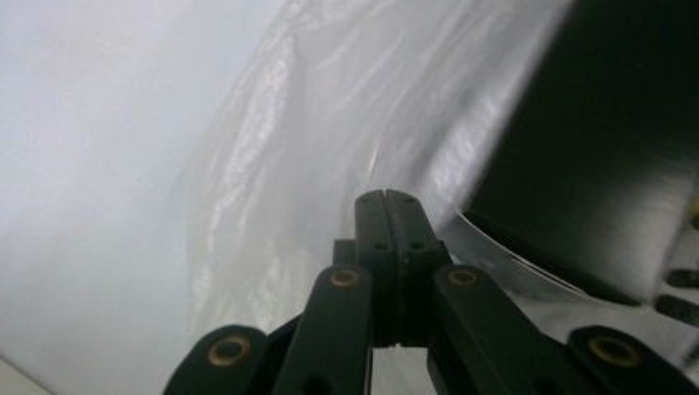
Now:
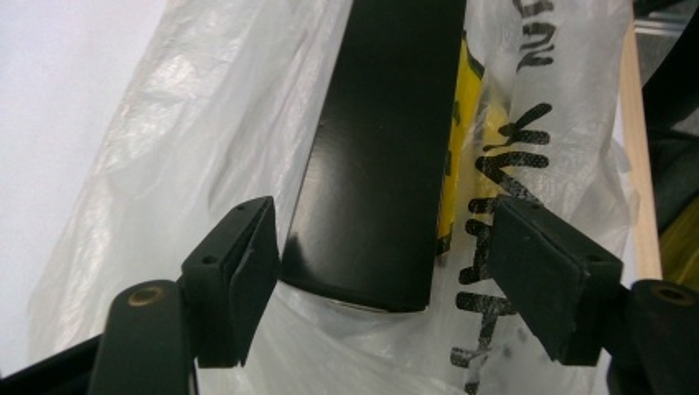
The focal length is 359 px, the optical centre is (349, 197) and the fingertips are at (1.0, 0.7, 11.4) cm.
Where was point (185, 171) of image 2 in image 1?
[361, 55]
